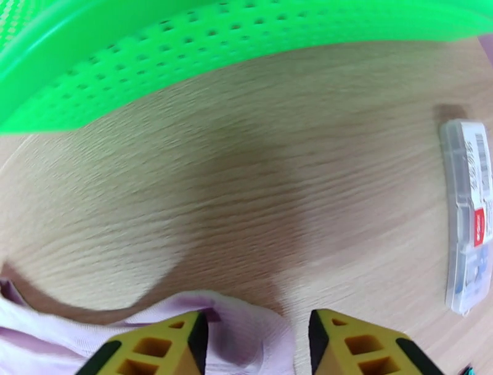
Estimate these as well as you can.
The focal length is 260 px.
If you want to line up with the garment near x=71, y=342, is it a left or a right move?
left
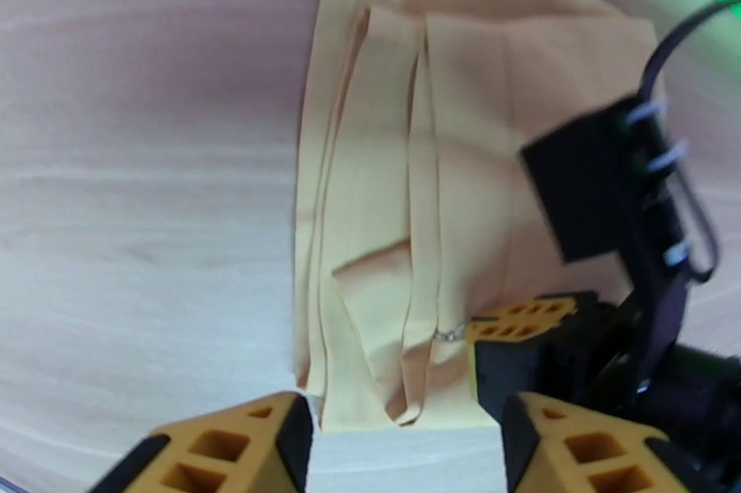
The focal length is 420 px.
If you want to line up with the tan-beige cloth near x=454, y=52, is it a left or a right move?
right
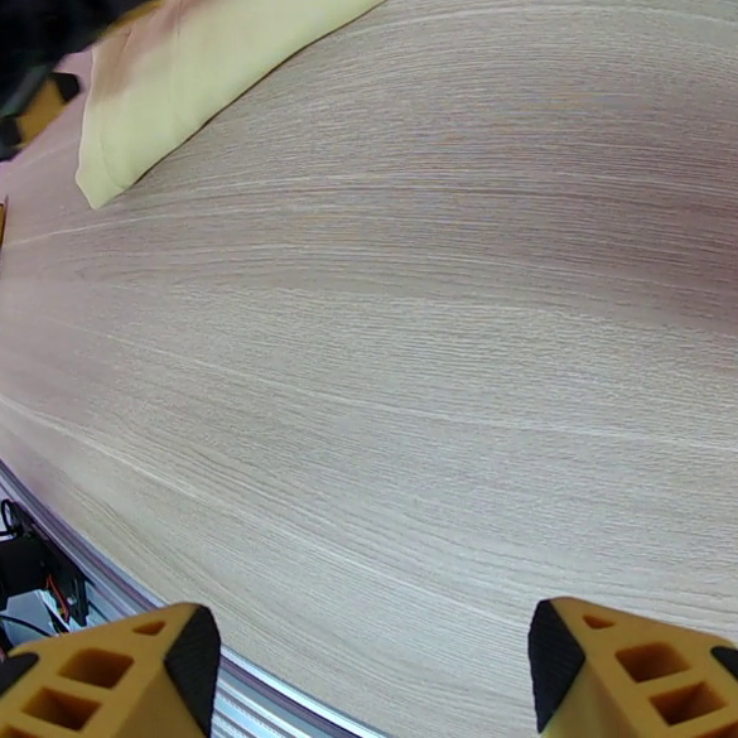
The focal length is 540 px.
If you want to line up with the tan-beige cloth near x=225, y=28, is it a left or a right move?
left
